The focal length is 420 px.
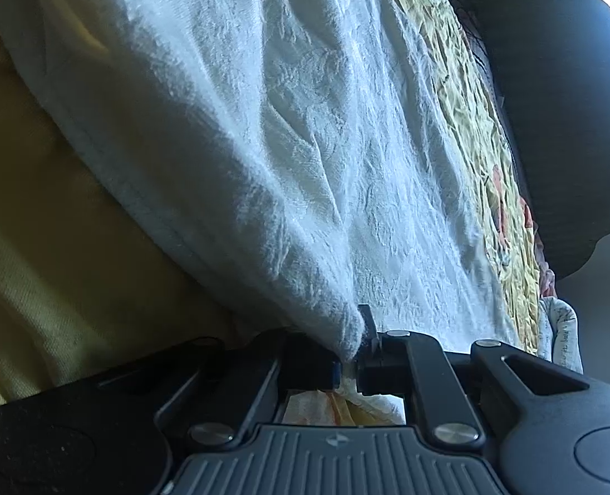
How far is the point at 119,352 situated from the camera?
0.09 meters

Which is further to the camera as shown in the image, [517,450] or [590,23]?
[590,23]

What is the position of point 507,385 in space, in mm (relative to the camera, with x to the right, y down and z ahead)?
(39, 28, 72)

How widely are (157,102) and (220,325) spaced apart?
61 millimetres

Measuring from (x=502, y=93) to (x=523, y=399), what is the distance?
5.197ft

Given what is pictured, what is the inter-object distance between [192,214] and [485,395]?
0.240 feet

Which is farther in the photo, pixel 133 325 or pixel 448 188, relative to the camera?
pixel 448 188

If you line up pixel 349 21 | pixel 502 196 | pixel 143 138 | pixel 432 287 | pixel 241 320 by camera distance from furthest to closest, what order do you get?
pixel 502 196
pixel 432 287
pixel 349 21
pixel 241 320
pixel 143 138

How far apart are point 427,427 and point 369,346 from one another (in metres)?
0.04

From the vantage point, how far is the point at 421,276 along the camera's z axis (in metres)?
0.20

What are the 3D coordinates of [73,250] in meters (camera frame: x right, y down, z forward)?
(-0.048, 0.001, 0.077)

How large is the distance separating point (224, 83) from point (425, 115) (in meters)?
0.18

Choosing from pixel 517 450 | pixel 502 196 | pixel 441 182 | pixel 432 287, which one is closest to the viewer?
pixel 517 450

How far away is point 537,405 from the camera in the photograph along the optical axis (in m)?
0.06

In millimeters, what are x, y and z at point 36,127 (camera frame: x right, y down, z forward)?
(-56, -23, 70)

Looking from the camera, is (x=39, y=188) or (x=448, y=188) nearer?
(x=39, y=188)

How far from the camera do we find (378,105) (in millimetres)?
179

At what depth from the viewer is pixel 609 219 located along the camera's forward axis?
1.70 meters

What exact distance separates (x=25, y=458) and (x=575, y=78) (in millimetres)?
1701

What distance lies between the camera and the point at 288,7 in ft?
0.43

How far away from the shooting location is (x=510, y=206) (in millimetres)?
721

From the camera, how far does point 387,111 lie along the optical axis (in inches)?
7.50

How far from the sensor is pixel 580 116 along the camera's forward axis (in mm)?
1324
